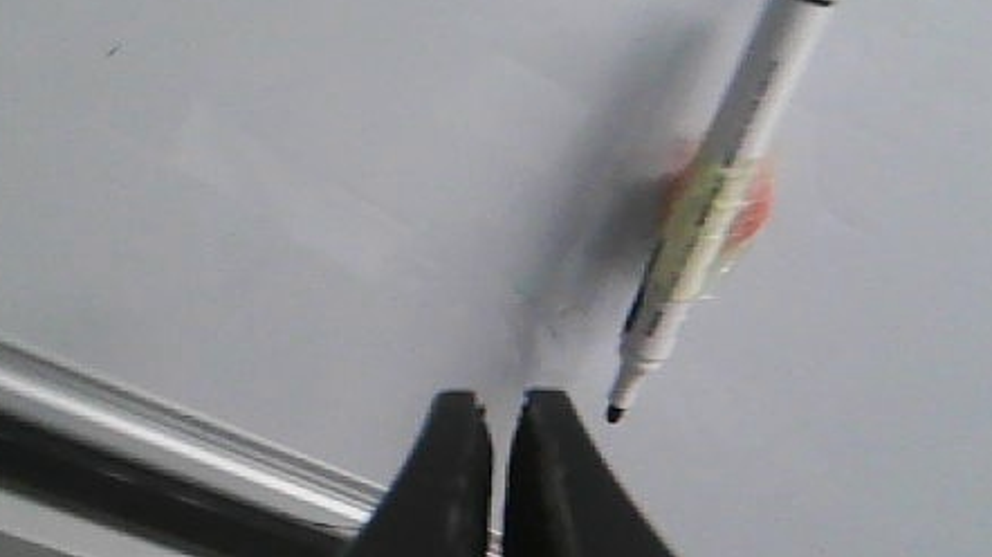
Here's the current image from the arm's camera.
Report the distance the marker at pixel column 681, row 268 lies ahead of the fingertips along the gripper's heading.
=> Moving straight along its axis, the tool tip reaches the level of the marker at pixel column 681, row 268 after 0.158 m.
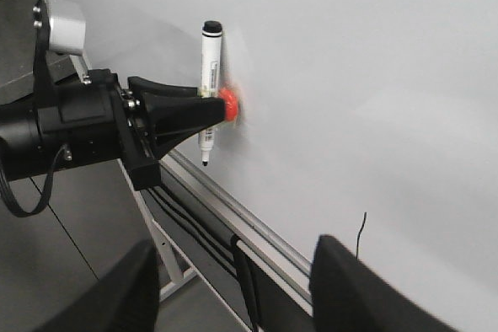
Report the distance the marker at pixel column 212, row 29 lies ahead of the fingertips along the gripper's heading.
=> Moving straight along its axis, the tool tip reaches the level of the marker at pixel column 212, row 29 after 0.233 m.
